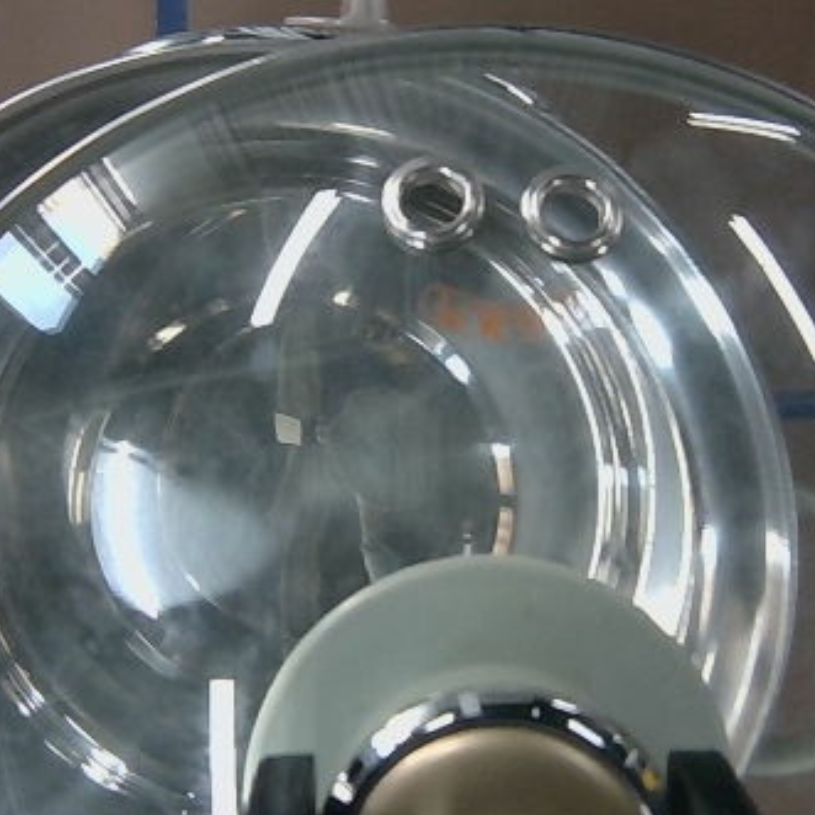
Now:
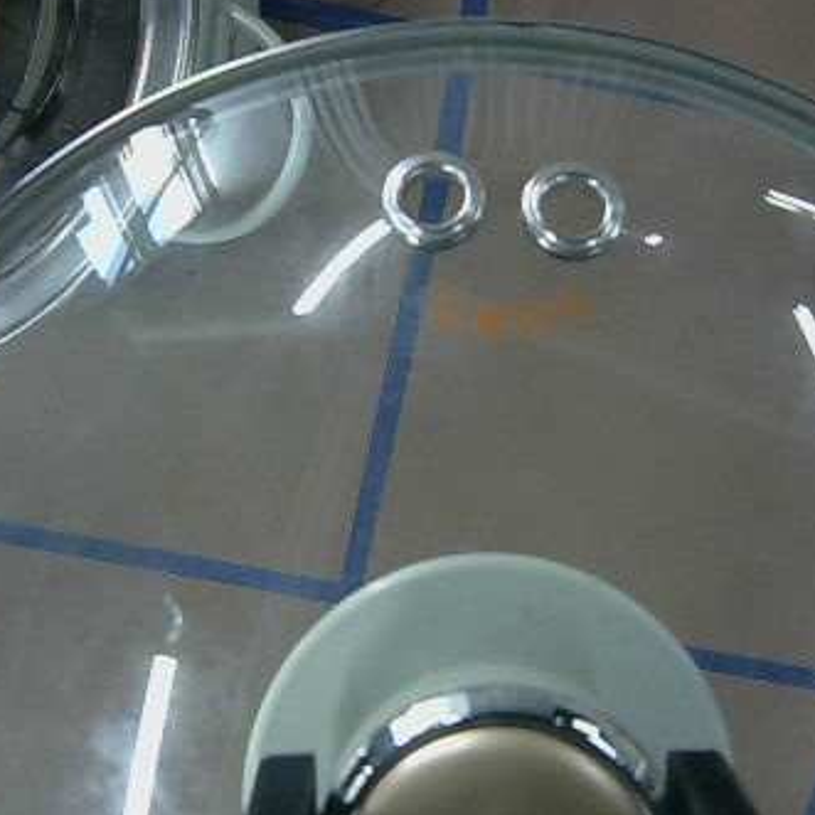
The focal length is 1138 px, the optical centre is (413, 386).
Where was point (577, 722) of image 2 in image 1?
moved
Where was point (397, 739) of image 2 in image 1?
moved
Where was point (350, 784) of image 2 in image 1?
moved
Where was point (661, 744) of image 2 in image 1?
moved
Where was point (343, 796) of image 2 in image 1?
moved
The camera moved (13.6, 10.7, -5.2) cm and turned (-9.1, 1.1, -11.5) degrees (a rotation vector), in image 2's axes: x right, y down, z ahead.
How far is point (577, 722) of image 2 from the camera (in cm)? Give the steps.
Match in image 1: it moved, so can't triangulate
Estimated depth ≈ 14.3 cm
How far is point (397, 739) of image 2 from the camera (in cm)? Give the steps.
Match in image 1: it moved, so can't triangulate
Estimated depth ≈ 14.3 cm
